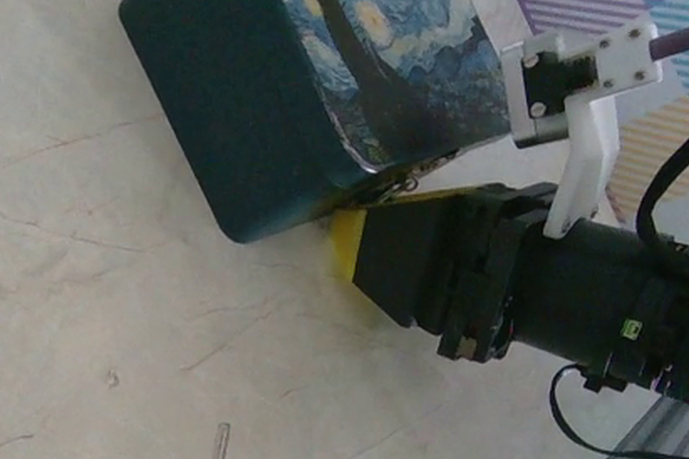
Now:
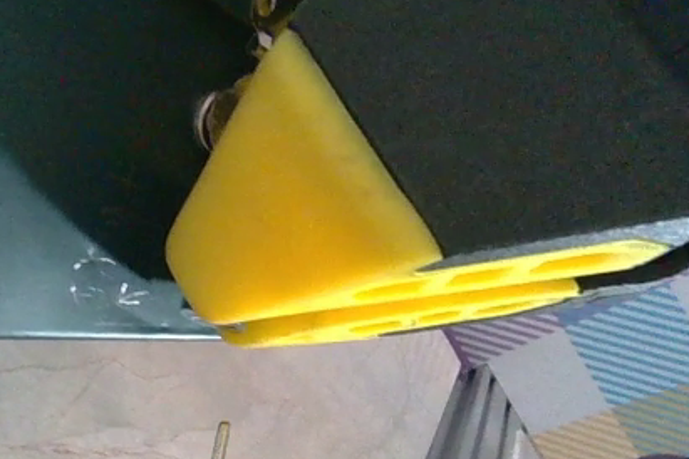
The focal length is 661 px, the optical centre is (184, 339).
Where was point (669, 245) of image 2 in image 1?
out of view
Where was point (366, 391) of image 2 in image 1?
hidden
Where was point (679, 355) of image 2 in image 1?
out of view
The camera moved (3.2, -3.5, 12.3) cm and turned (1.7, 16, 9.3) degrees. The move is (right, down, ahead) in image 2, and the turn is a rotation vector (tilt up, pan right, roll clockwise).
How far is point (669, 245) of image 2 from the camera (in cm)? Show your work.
In image 1: out of view, so can't triangulate
Depth by eye ≈ 8.5 cm
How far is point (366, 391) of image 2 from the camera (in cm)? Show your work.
In image 1: hidden, so can't triangulate
Depth by eye ≈ 40.8 cm
